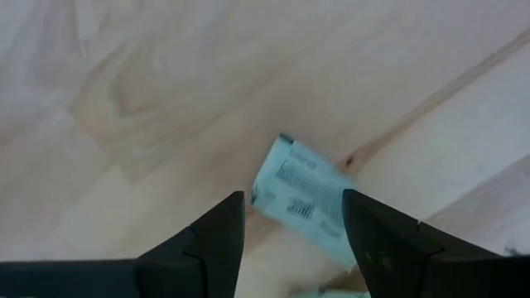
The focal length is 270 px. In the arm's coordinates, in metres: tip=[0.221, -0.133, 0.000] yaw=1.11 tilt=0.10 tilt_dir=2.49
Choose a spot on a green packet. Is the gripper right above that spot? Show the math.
Green packet: at (301, 185)
Going straight down, the gripper lands at: (290, 193)
Offset right in the image ≈ 0.004 m
Offset up in the image ≈ 0.003 m
Image right, in the arm's axes = (cos(yaw), sin(yaw)) = (cos(1.11), sin(1.11)) = (0.445, 0.896)
Image up, in the arm's axes = (-sin(yaw), cos(yaw)) = (-0.896, 0.445)
Move = offset right × image right + offset up × image up = 0.004 × (0.445, 0.896) + 0.003 × (-0.896, 0.445) = (-0.001, 0.005) m
New position = tip + move = (0.221, -0.133) + (-0.001, 0.005) = (0.220, -0.128) m
Length of the move = √((-0.001)² + 0.005²) = 0.005 m
Lined up (within 0.02 m)? 0.005 < 0.02, so yes
